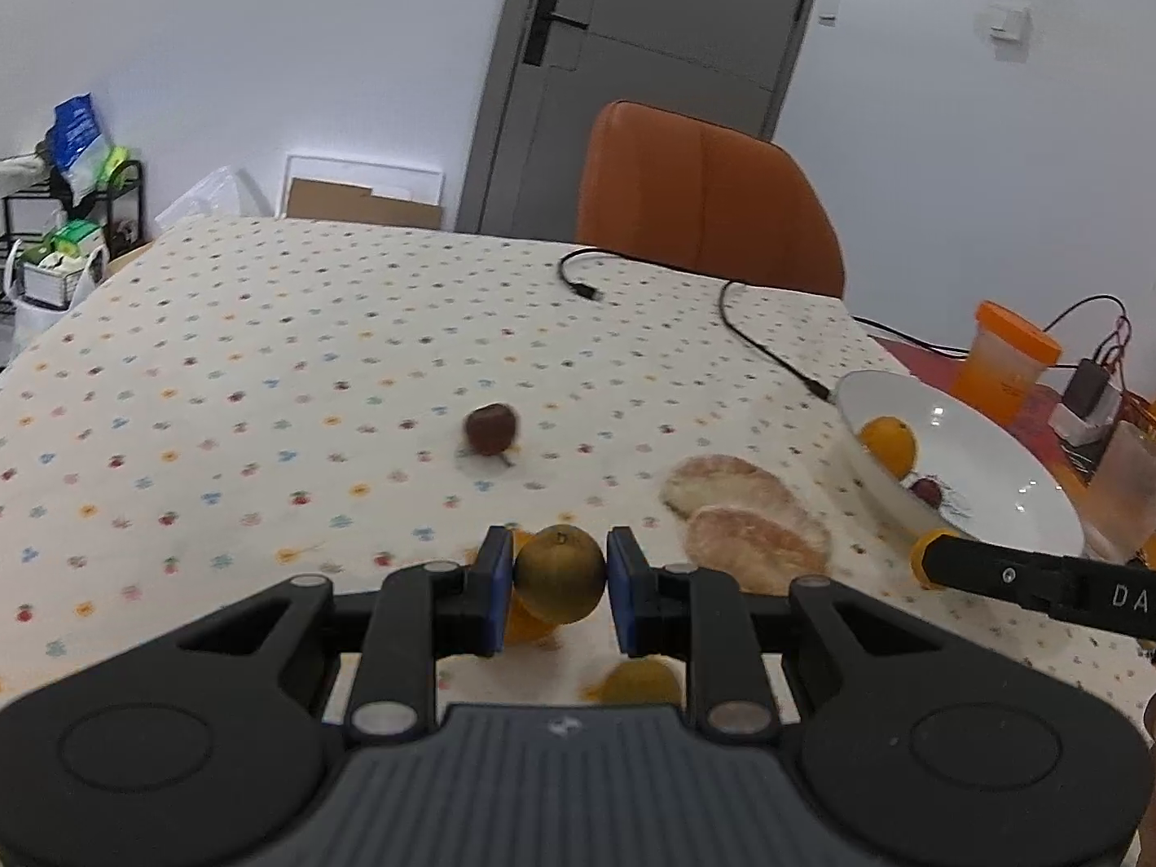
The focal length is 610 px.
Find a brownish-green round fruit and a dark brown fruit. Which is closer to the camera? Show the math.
Brownish-green round fruit: pixel (562, 565), depth ≈ 12.9 cm
Dark brown fruit: pixel (490, 429), depth ≈ 27.2 cm
Depths: 12.9 < 27.2
Answer: brownish-green round fruit
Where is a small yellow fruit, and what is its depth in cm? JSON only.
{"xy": [884, 436], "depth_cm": 31.8}
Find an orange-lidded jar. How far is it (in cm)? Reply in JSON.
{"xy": [1010, 355], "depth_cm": 45.0}
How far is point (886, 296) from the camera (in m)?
1.21
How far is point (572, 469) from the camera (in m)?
0.29
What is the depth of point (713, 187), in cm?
75.6
